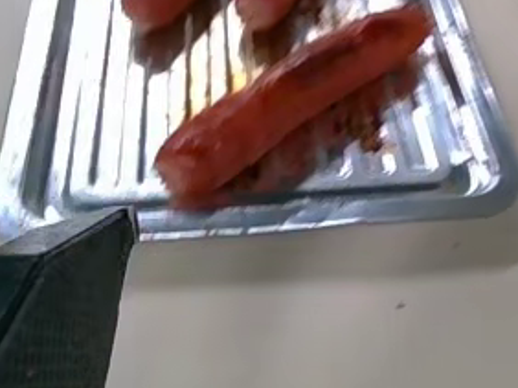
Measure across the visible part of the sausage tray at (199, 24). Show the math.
Real size ≈ 14.8 cm
Opposite edges: (29, 22), (468, 28)
Size in the image = √((468 − 29)² + (28 − 22)²) = 439 px
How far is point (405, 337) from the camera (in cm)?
18.9
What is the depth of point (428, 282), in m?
0.20
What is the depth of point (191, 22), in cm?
24.6
